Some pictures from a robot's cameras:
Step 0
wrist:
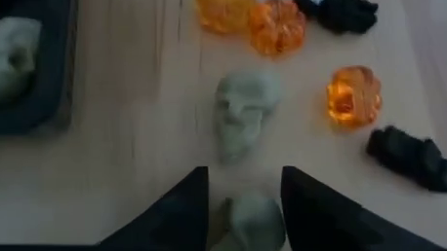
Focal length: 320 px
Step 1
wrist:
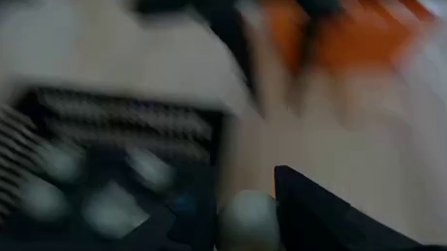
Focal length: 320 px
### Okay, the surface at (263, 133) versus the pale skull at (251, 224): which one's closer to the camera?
pale skull at (251, 224)

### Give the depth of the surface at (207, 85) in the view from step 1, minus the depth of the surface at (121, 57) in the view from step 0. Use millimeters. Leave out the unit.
183

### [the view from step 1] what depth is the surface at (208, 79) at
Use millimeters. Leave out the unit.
308

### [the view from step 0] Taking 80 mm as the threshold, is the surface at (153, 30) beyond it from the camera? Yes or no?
Yes.

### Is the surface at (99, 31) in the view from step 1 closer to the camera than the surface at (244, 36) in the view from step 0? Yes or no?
No.

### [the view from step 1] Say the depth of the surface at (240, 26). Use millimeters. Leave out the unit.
210

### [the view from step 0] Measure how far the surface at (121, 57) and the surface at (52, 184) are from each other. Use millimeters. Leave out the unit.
51

